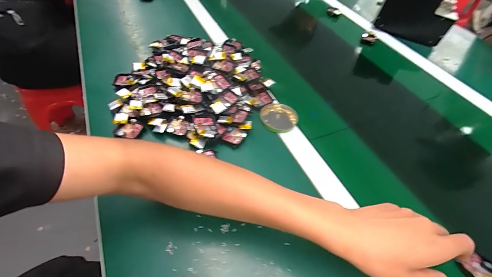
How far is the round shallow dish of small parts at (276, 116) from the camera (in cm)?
45.5
